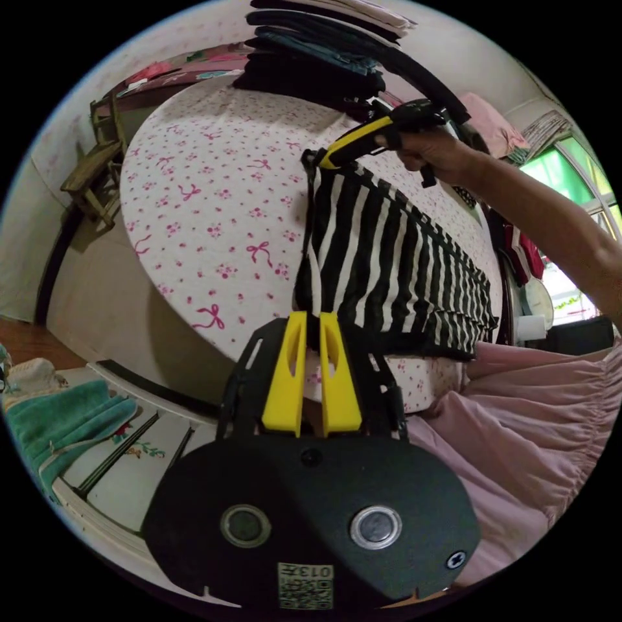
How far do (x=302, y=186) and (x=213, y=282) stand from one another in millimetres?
203

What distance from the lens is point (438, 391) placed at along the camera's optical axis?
0.303 meters

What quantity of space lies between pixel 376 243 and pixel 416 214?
0.580ft

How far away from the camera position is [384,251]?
0.273 metres

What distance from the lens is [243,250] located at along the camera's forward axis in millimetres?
205

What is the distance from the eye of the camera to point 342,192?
0.254 meters

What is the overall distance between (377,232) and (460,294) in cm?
27.8

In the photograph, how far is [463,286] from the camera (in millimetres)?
367

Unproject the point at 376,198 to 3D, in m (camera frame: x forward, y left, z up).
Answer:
(0.273, -0.112, 0.209)

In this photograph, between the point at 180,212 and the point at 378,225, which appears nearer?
the point at 180,212

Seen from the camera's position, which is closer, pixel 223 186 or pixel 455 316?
pixel 223 186

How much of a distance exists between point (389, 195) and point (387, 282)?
0.642 feet

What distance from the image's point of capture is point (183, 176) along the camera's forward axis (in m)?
0.181

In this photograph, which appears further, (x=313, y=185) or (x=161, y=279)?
(x=313, y=185)

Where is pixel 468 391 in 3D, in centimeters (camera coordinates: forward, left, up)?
(33.4, -38.7, -18.5)

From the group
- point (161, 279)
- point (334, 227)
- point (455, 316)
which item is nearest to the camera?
point (161, 279)

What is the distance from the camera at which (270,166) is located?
233 millimetres

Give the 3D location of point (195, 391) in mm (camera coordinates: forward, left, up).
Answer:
(834, 653, -413)

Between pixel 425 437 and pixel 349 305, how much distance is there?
259 mm

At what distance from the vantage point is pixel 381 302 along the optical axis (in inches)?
10.06

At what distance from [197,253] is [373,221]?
0.266 m

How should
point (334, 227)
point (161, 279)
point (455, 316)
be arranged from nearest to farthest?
point (161, 279)
point (334, 227)
point (455, 316)

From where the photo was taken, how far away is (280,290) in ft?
0.706
